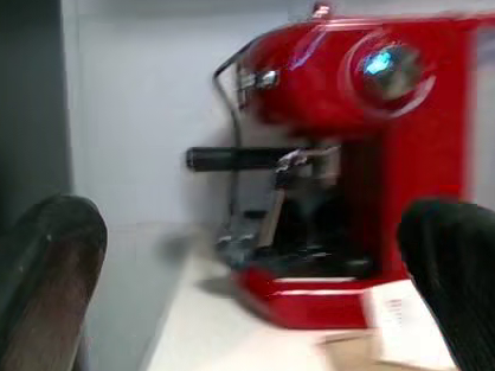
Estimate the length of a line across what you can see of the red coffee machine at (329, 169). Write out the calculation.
True size ≈ 27.6 cm
Opposite edges: (278, 322), (381, 18)
Apparent size = sqrt((381 - 278)^2 + (322 - 18)^2) = 321 px
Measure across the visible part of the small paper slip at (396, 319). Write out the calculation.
True size ≈ 7.5 cm
Opposite edges: (381, 286), (418, 367)
Apparent size = sqrt((418 - 381)^2 + (367 - 286)^2) = 89 px
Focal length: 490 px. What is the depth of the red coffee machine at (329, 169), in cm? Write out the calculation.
Depth = focal length * true size / apparent size = 490 * 27.6 / 321 = 42.1 cm
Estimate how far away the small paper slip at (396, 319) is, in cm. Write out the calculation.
Depth = focal length * true size / apparent size = 490 * 7.5 / 89 = 41.3 cm
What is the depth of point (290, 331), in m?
0.43
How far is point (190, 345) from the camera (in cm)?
41.1
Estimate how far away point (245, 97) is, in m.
0.47
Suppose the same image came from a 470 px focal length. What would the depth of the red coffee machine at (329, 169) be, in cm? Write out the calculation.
Depth = focal length * true size / apparent size = 470 * 27.6 / 321 = 40.4 cm
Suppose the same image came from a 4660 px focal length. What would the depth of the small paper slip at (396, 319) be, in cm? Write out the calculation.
Depth = focal length * true size / apparent size = 4660 * 7.5 / 89 = 392.7 cm
